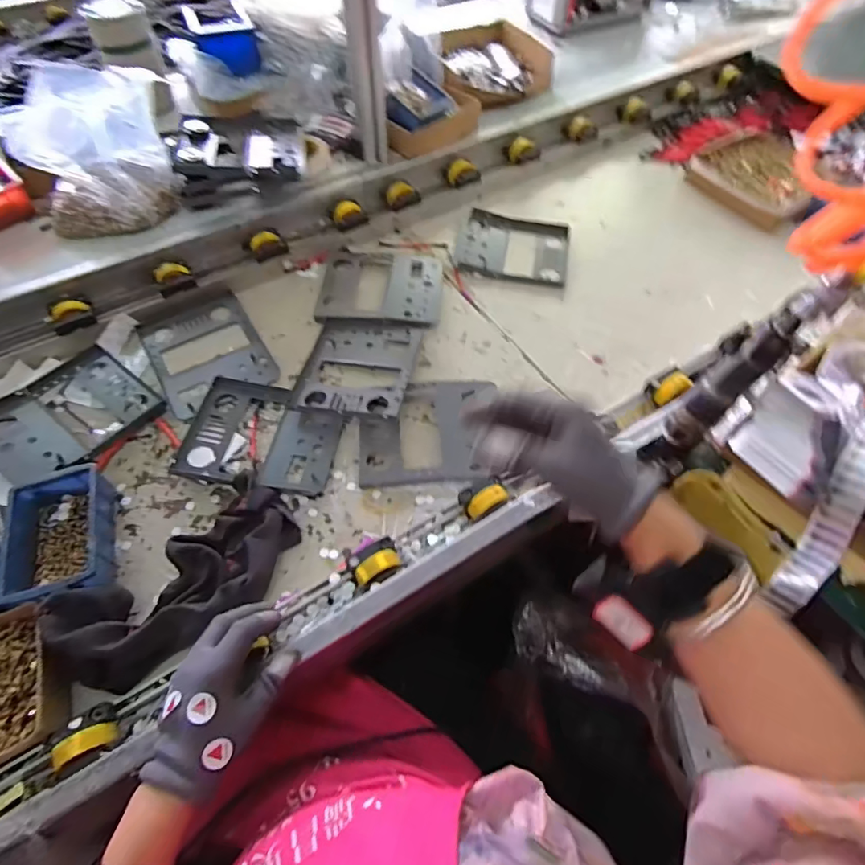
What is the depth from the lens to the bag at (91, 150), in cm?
71.2
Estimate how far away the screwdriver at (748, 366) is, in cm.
51.4
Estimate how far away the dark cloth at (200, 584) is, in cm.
54.3
